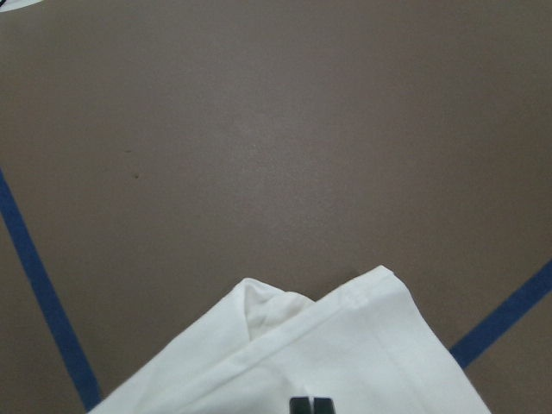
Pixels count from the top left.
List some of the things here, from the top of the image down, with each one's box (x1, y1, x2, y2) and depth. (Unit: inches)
1. blue tape strip: [0, 169, 101, 411], 7.8 in
2. blue tape strip: [450, 260, 552, 368], 7.3 in
3. white cloth: [91, 267, 489, 414], 7.3 in

